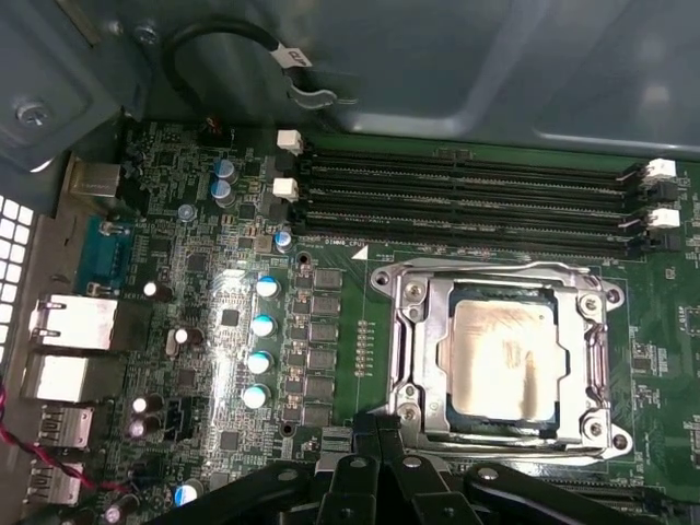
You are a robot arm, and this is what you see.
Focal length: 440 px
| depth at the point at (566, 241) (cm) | 18 |
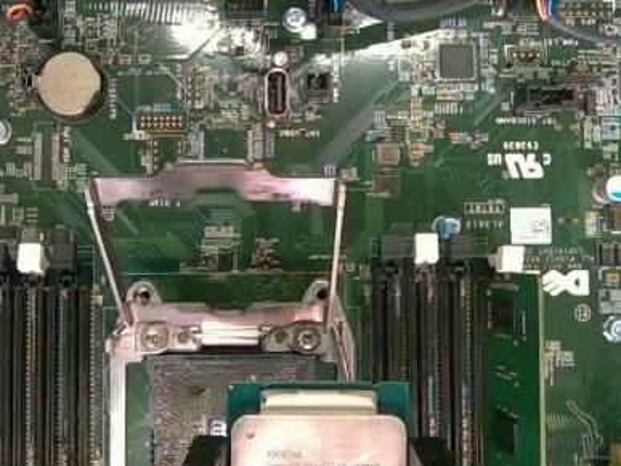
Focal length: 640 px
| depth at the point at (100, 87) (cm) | 19 |
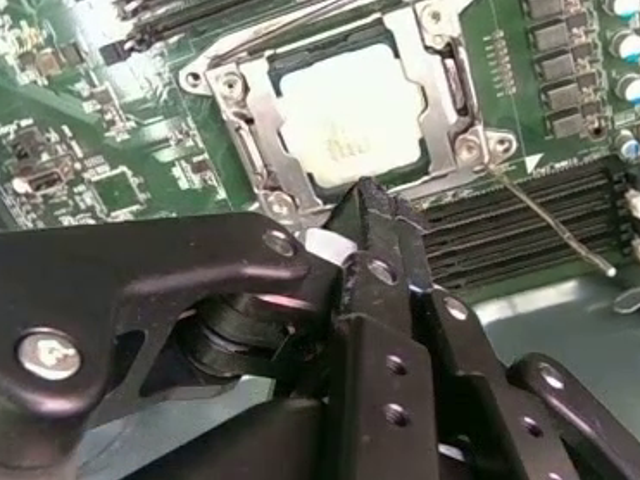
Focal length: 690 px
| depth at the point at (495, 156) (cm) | 24 |
